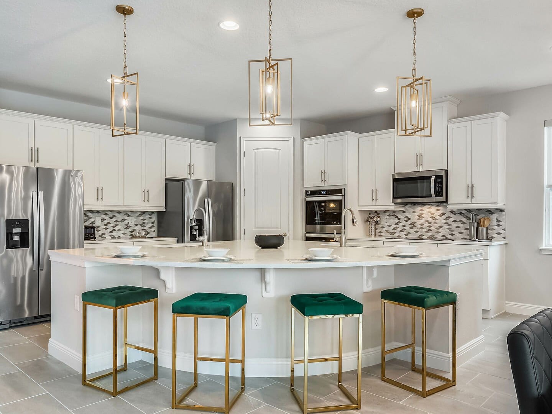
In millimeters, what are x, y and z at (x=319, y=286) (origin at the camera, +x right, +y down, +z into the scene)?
(310, 566, 2902)

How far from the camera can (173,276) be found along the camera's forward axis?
294 cm

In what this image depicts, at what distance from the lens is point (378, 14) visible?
293cm

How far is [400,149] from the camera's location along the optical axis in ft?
17.4

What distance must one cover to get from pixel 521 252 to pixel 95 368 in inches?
178

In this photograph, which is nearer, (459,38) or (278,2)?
(278,2)

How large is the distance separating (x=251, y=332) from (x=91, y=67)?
9.68 feet

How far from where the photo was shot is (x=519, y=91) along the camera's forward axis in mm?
4727

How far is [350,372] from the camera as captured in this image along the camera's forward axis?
2.91 metres

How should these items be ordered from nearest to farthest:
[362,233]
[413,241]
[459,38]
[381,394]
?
[381,394]
[459,38]
[413,241]
[362,233]

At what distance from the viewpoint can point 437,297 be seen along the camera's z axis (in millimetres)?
2582

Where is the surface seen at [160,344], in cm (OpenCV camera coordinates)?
(-86, 102, 304)

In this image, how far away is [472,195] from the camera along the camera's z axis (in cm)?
473

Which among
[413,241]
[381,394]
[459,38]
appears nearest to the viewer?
[381,394]

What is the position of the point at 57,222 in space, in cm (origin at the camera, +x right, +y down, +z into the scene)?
(-238, 17, 445)

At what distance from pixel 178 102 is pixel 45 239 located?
2246 millimetres

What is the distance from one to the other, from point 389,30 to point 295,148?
2.96m

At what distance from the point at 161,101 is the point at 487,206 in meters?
4.11

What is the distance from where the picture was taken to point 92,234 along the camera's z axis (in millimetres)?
5145

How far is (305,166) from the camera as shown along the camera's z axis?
5992 mm

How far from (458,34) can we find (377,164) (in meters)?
2.46

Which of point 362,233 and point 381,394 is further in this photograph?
point 362,233
